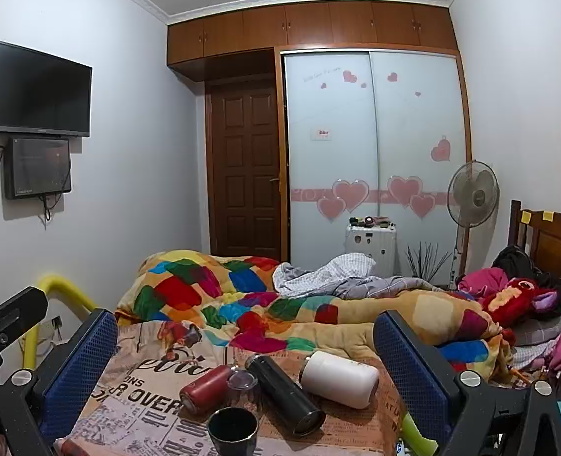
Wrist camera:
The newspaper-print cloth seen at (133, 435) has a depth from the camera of 40.2 cm.
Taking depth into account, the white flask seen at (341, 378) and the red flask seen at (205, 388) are 24.2 cm apart.
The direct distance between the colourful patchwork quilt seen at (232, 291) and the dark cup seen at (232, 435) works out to 86.6 cm.
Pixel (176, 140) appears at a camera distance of 265.1 cm.
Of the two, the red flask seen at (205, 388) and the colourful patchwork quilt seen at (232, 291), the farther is the colourful patchwork quilt.
